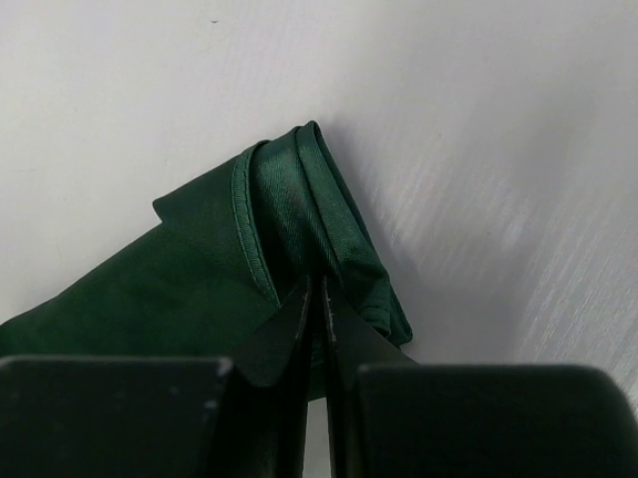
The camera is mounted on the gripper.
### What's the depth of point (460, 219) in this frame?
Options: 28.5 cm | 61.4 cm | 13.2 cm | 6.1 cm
13.2 cm

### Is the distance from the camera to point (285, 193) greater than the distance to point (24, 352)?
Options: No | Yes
No

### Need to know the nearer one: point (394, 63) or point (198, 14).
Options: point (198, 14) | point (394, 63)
point (394, 63)

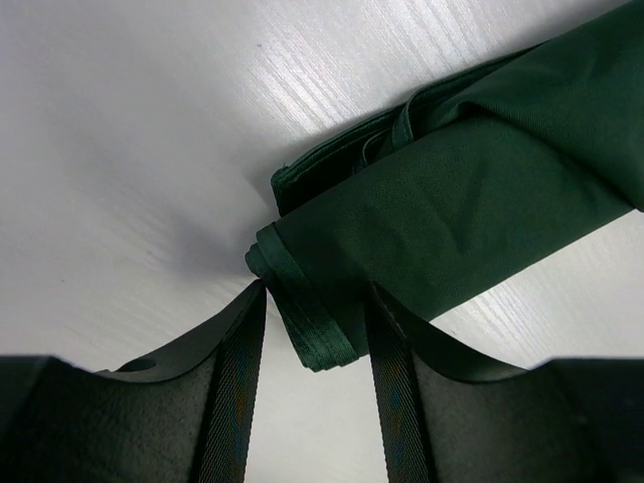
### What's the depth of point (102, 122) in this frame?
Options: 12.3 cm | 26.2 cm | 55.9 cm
12.3 cm

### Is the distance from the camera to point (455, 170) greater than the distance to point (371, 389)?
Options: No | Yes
No

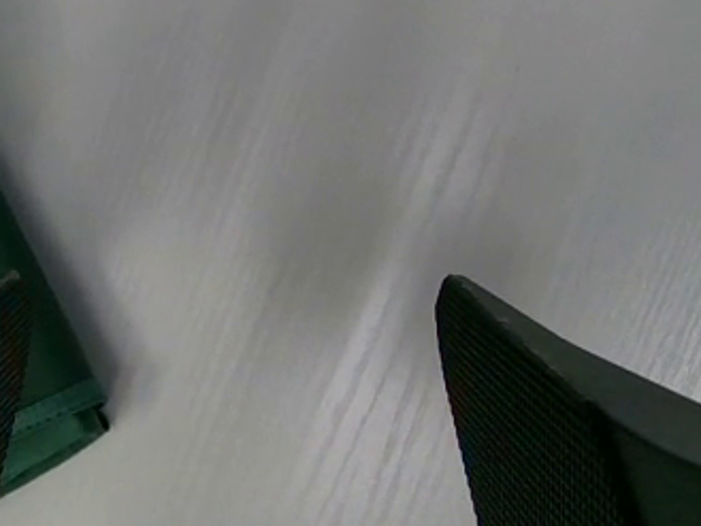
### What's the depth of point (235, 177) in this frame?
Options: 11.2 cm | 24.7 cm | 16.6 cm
24.7 cm

